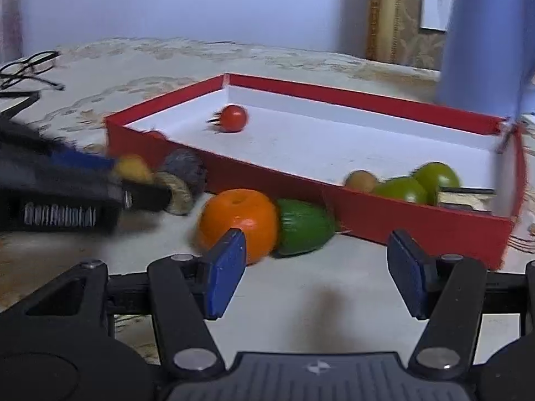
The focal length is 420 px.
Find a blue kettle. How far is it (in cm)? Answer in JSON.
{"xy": [487, 19], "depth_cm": 43.0}
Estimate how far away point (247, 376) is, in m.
0.05
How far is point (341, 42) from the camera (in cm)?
109.1
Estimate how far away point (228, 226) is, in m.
0.20
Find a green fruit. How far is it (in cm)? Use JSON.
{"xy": [304, 227], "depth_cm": 21.6}
